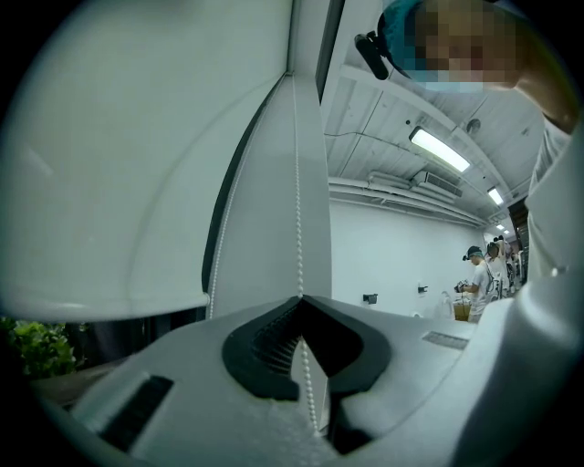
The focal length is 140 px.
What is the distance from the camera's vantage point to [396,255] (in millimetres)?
1850

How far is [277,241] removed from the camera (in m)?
0.26

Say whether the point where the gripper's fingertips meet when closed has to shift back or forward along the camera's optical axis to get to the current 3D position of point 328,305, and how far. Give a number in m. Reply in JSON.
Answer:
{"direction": "back", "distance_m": 0.021}

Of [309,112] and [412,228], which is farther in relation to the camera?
[412,228]

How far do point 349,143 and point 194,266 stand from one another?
1.90 m

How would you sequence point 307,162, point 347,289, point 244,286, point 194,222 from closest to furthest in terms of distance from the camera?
1. point 194,222
2. point 244,286
3. point 307,162
4. point 347,289

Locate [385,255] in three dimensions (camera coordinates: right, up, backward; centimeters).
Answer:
(136.8, -35.2, -183.8)

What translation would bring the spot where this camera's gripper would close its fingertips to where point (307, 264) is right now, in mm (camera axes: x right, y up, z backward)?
(15, -6, -138)

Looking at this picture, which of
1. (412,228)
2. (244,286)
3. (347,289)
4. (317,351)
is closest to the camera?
(317,351)

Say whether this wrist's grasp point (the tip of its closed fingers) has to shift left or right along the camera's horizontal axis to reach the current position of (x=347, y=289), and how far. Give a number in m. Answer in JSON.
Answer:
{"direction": "right", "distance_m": 0.671}

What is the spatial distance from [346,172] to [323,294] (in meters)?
2.10

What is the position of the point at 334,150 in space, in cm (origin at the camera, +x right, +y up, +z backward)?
(51.0, 105.8, -157.1)

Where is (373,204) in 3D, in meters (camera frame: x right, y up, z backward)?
(1.299, 0.457, -2.058)

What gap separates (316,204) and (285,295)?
193mm

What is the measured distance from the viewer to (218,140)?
201mm

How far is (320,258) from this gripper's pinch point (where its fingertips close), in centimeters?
15.1

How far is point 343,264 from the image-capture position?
5.723 feet

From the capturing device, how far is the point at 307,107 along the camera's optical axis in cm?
44.5

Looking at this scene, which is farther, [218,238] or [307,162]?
[307,162]

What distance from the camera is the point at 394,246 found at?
74.87 inches

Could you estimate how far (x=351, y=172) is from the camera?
6.259 ft

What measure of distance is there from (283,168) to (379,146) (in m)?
1.80

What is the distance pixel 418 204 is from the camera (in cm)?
186.1

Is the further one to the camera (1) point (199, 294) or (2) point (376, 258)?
(2) point (376, 258)

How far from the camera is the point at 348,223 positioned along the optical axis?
1963 mm

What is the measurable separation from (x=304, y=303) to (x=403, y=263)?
2470 millimetres

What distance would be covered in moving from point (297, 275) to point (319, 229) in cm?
10.2
